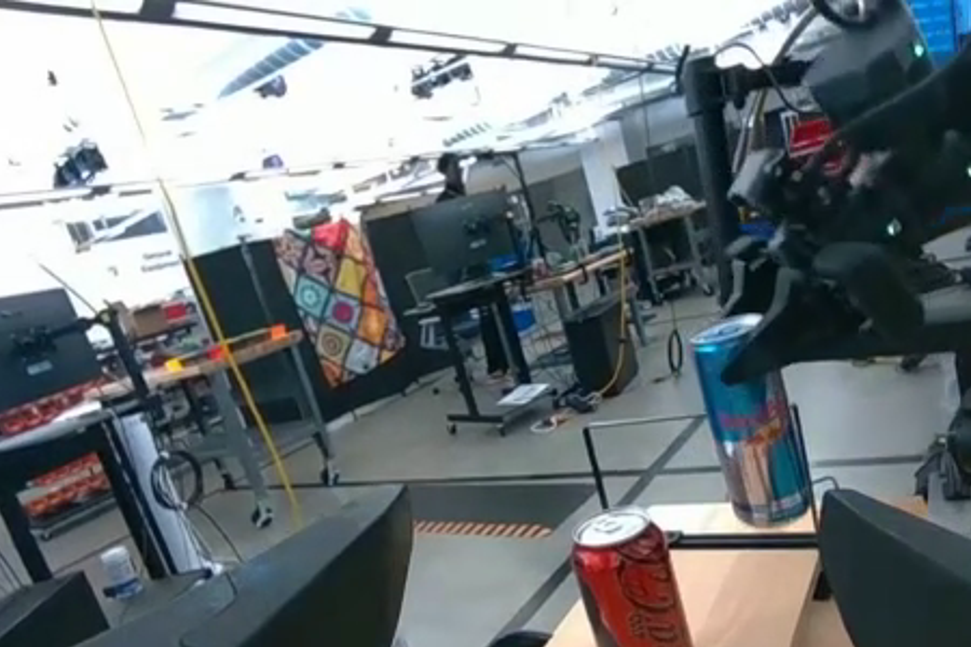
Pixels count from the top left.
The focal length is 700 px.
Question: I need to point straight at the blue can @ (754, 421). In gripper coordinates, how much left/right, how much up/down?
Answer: right: 0.123 metres, down: 0.122 metres

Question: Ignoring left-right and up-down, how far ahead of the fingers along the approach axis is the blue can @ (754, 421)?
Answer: 0.339 metres

